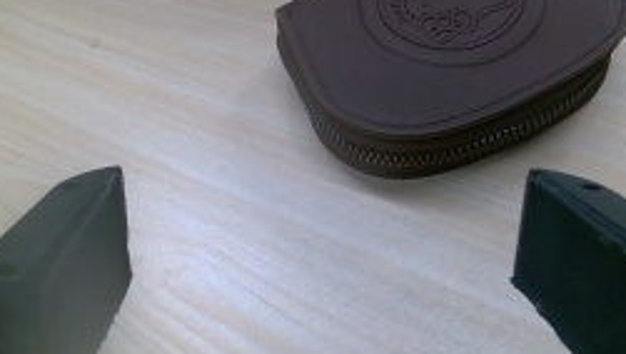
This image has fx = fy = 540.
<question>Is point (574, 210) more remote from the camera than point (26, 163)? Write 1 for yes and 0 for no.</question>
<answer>0</answer>
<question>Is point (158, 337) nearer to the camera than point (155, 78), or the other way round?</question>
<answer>I'd say point (158, 337).</answer>
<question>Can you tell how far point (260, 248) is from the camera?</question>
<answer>Close to 17.4 centimetres.</answer>
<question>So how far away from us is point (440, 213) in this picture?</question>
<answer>Approximately 17.1 centimetres.</answer>
